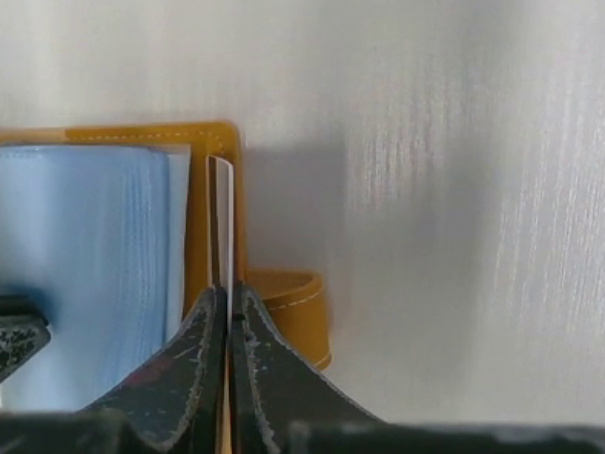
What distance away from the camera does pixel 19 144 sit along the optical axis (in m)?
0.179

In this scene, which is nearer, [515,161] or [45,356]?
[515,161]

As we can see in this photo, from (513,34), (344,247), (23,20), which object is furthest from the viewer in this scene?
(23,20)

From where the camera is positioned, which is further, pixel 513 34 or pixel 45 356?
pixel 45 356

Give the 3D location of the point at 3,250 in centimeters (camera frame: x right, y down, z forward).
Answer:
(-9.6, 0.8, 18.5)

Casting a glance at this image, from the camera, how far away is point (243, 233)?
0.539ft

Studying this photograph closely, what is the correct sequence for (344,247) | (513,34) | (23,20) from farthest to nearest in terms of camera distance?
(23,20)
(344,247)
(513,34)

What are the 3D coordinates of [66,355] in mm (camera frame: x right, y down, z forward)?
(-75, 41, 186)

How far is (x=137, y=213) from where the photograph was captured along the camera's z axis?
167 mm

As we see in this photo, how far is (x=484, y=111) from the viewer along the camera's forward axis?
13.8 centimetres

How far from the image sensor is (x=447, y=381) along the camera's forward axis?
6.00 inches

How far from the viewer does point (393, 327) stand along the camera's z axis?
15.5 cm

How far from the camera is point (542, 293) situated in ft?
0.461

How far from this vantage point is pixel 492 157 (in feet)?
0.455

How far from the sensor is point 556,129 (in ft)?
0.437

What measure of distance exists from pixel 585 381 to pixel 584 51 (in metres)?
0.072

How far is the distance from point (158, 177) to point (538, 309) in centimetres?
10.0

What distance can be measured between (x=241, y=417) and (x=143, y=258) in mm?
104

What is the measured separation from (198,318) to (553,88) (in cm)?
8.9

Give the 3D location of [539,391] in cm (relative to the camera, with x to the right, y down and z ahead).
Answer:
(5.5, 3.8, 14.5)

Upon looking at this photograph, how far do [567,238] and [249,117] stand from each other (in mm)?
81

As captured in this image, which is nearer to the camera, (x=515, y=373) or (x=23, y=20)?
(x=515, y=373)
